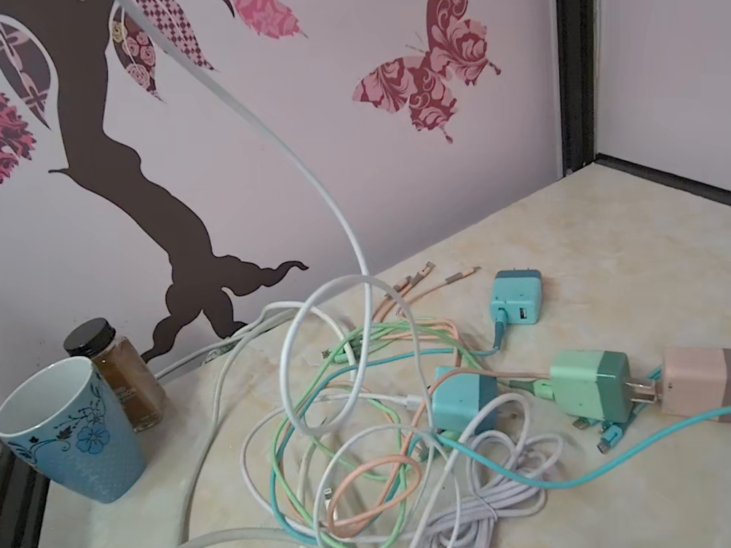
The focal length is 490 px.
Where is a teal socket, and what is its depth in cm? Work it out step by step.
Position in the image: (518, 282)
Opposite edges: (516, 270), (516, 323)
Size in pixels = 323 - 270 = 53 px
Real size: about 4.7 cm
Distance from the camera = focal length * real size / size in pixels = 490 * 4.7 / 53 = 43.5 cm
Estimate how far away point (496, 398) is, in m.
0.350
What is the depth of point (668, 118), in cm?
55.1
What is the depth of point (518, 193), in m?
0.689
